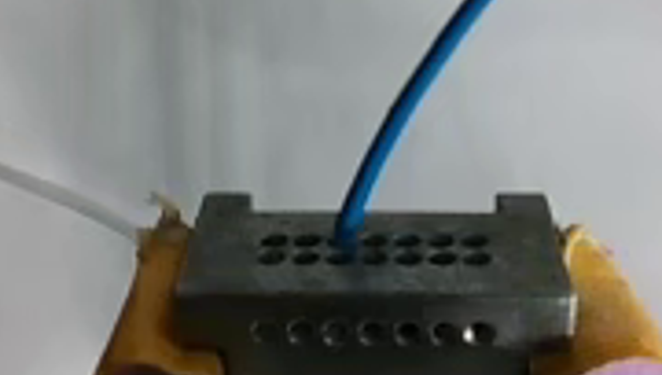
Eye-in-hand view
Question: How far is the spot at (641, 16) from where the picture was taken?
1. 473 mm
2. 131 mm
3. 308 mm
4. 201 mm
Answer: 3

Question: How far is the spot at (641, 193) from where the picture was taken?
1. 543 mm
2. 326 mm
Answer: 2

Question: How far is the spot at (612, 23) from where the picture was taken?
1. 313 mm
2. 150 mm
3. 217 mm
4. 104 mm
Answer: 1

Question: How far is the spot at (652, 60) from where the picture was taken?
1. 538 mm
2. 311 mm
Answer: 2

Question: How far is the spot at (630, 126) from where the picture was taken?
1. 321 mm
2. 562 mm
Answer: 1

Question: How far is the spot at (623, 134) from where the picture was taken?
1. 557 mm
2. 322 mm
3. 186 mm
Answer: 2

